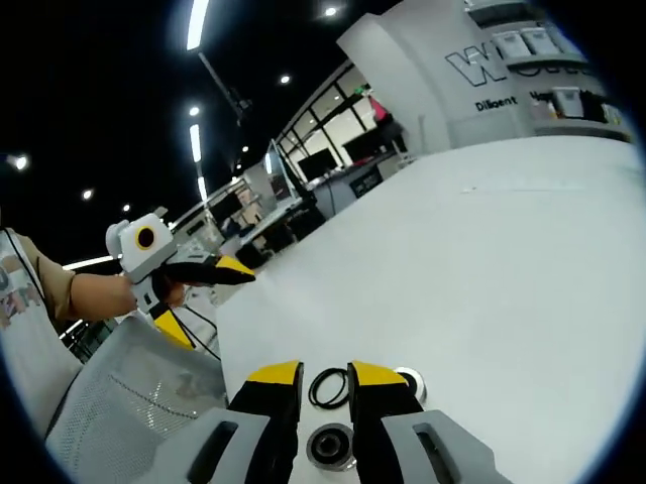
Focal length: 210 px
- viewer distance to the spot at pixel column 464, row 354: 5.4in
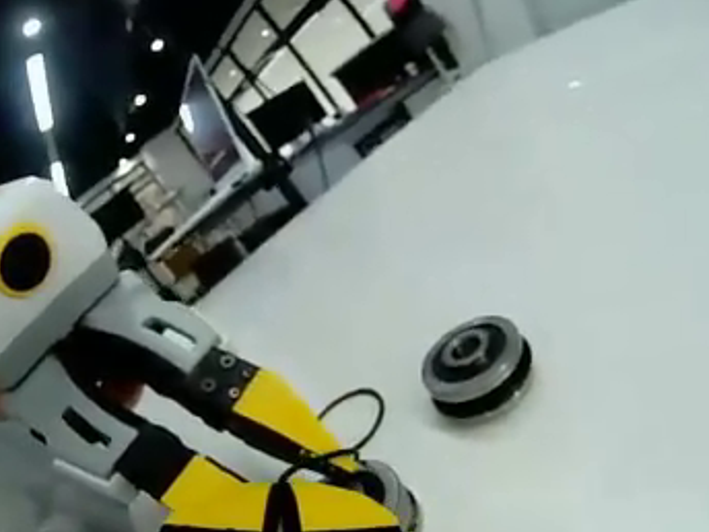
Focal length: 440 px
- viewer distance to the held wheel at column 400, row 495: 4.9in
